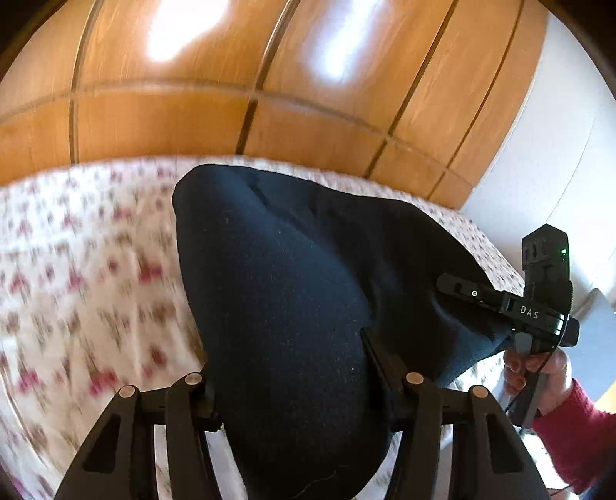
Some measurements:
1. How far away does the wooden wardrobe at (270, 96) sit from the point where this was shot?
Its depth is about 0.393m.
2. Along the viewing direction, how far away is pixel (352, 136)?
That's 0.531m.
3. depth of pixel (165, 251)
I'd say 0.234m.
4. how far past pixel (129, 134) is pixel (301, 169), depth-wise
Just about 0.184m.
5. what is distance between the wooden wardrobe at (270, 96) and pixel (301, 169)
Somewhere around 0.183m.
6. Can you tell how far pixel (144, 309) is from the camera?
About 0.182m from the camera.
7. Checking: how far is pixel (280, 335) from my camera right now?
Its depth is about 0.084m.
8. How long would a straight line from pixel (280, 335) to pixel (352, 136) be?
Around 0.589m, point to point.
